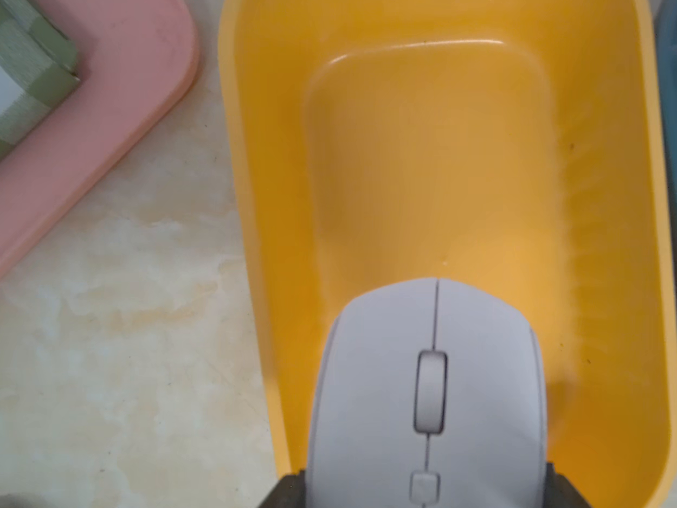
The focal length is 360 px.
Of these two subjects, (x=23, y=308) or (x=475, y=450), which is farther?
(x=23, y=308)

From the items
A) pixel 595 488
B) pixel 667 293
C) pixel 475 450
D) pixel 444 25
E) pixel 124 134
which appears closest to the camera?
pixel 475 450

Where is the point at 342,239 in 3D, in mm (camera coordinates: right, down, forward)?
(4, -6, 194)

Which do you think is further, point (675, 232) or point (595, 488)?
point (595, 488)

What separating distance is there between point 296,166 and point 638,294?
16.4 centimetres

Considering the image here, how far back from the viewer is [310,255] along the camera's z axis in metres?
0.19

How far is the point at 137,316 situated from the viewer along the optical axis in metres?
0.21

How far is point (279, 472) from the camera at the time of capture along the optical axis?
141mm

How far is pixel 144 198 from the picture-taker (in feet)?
0.69

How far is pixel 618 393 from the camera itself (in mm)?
141

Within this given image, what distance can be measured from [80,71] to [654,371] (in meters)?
0.29

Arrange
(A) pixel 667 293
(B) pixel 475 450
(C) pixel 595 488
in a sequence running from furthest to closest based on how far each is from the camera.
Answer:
(C) pixel 595 488 > (A) pixel 667 293 > (B) pixel 475 450

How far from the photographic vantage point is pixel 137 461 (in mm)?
212

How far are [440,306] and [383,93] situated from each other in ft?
0.46

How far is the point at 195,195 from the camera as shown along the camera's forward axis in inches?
8.19

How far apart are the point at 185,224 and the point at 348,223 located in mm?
85

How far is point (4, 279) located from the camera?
8.64 inches

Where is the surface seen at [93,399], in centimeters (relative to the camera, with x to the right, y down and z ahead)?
(-12.4, 7.2, 21.5)

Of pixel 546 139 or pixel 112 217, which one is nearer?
pixel 546 139

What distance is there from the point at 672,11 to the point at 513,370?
149mm

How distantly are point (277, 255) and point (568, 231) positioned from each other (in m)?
0.14

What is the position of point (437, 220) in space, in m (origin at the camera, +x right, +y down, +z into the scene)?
(0.054, -0.016, 0.188)

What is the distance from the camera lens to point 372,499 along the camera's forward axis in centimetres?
7.6
